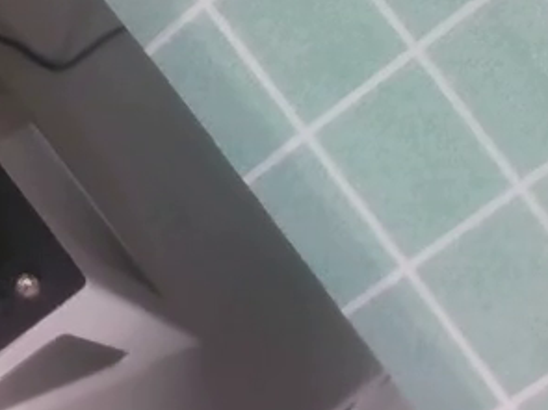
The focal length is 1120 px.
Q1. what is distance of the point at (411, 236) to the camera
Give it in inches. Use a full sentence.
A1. The point at (411, 236) sits 12.6 in from the camera.

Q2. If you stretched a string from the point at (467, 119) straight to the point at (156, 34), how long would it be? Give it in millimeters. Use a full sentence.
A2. A string stretched from the point at (467, 119) to the point at (156, 34) would measure 93 mm.

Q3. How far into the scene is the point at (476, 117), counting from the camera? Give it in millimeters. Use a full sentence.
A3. The point at (476, 117) lies at roughly 309 mm from the camera.

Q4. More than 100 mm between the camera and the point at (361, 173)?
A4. Yep

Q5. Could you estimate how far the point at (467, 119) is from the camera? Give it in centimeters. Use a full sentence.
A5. The point at (467, 119) sits 31.0 cm from the camera.

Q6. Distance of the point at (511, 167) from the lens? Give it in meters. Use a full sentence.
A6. The point at (511, 167) sits 0.309 m from the camera.

